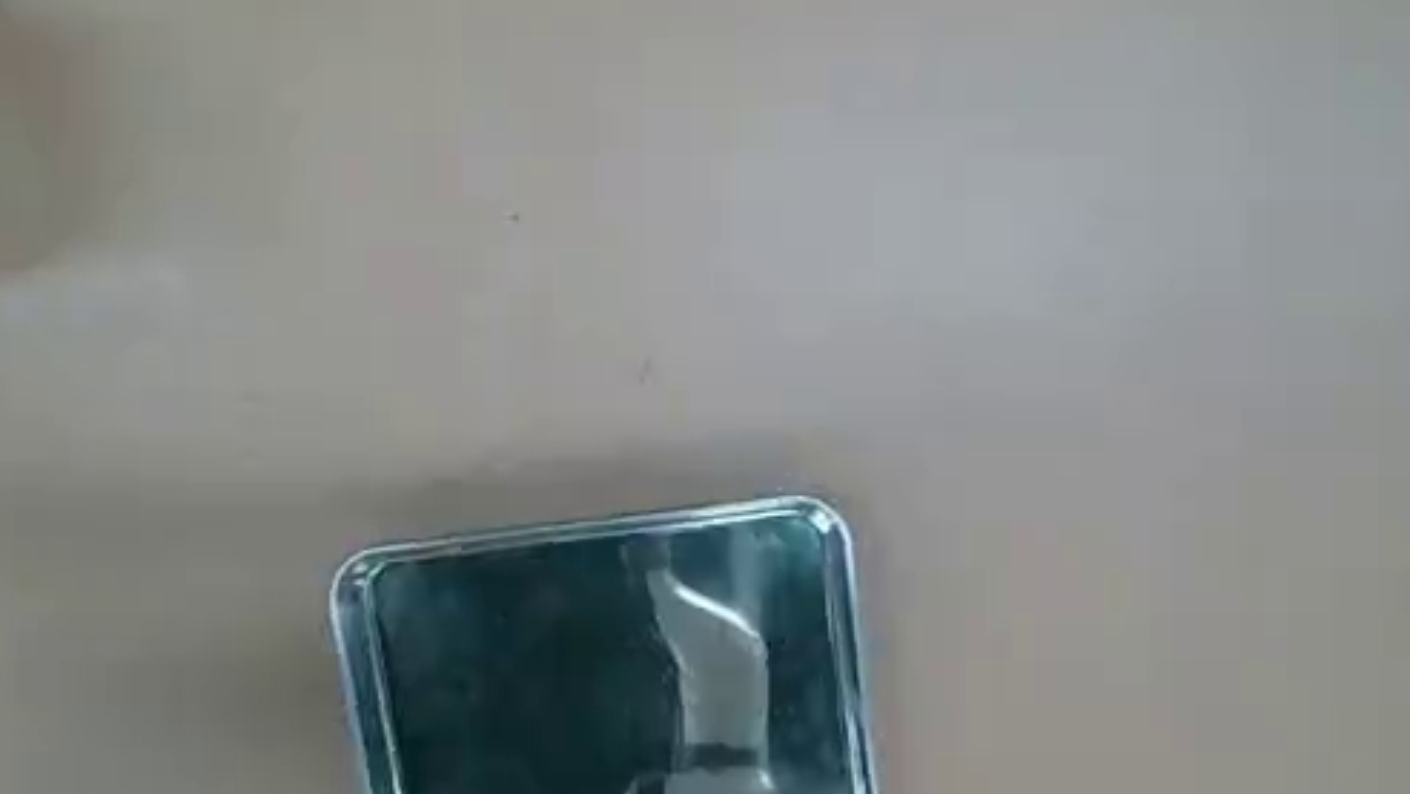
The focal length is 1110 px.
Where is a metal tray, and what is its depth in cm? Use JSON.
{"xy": [606, 706], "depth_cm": 58.2}
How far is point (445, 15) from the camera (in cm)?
54.0
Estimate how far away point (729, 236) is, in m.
0.553
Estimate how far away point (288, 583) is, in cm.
57.9
